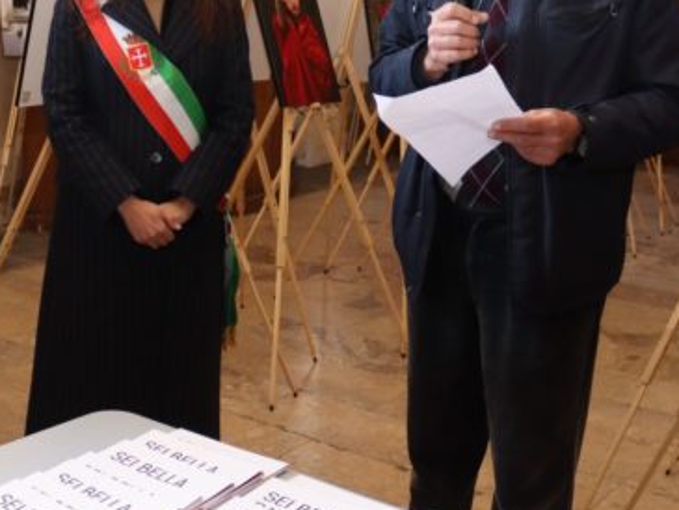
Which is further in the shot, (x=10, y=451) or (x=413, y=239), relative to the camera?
(x=413, y=239)

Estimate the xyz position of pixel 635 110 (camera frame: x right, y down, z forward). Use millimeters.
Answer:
(479, -236, 1892)

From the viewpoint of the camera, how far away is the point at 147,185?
8.53ft

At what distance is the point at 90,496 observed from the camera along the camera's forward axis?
1249mm

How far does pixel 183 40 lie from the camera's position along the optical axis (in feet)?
8.42

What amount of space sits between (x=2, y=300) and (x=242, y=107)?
2728mm

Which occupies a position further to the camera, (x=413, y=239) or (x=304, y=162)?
(x=304, y=162)

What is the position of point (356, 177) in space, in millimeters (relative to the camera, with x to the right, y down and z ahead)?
(134, -649, 9499)

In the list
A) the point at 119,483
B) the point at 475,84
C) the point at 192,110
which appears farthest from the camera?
the point at 192,110

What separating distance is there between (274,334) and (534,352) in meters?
2.05

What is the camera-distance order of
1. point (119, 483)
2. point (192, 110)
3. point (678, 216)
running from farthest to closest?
point (678, 216) → point (192, 110) → point (119, 483)

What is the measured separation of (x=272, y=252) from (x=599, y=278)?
417cm

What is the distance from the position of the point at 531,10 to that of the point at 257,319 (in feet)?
11.0

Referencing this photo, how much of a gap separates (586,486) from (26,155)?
152 inches

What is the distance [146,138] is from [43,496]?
1.45 m

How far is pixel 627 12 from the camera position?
6.23 ft

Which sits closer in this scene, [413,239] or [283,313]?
[413,239]

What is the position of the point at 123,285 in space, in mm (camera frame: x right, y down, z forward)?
(-509, 73, 2624)

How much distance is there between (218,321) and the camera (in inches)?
109

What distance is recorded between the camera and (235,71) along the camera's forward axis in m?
2.69

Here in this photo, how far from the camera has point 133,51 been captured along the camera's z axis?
2.50 m

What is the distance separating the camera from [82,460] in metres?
1.34

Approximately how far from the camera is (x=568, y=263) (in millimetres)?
1940
